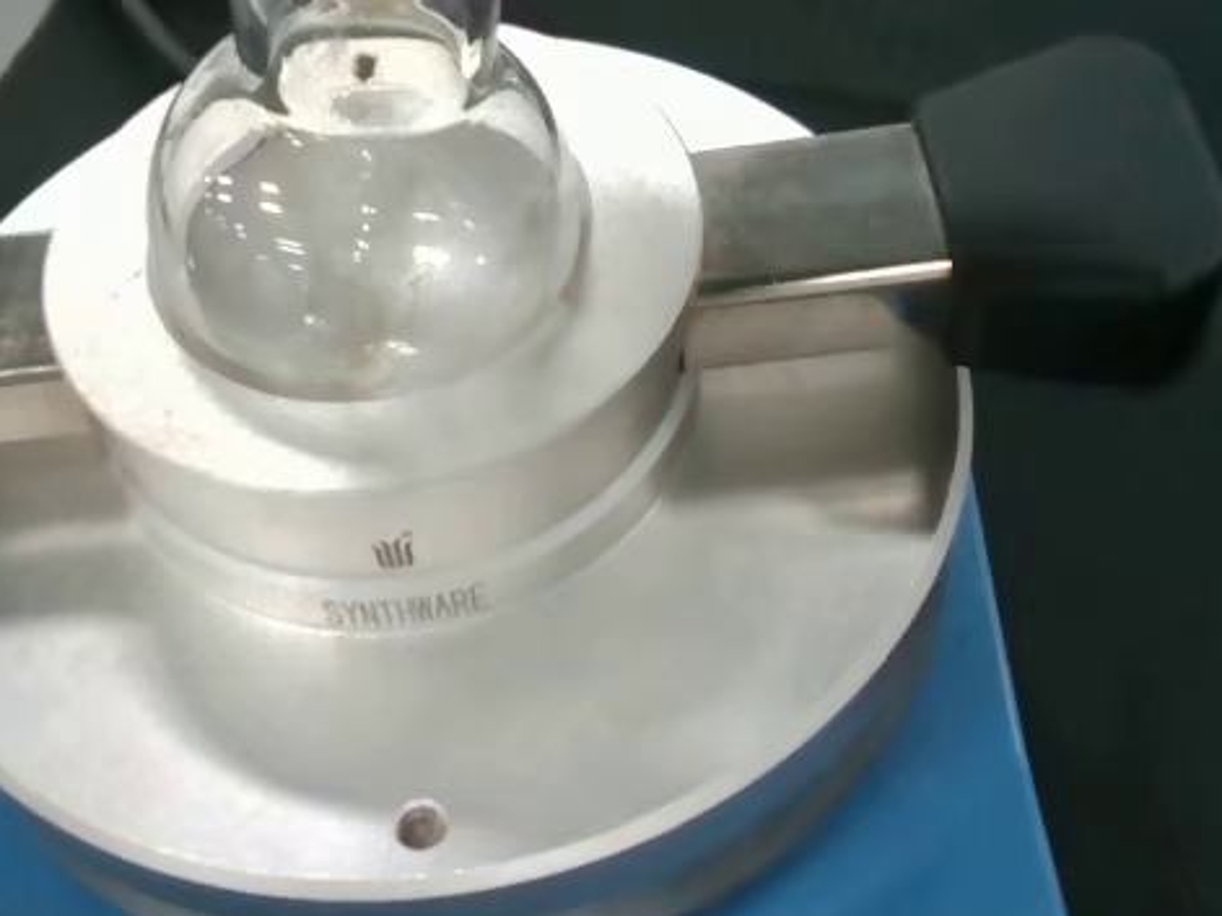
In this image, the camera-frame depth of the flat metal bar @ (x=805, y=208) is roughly 18.6 centimetres.
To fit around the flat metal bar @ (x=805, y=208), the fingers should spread 2.7 centimetres.
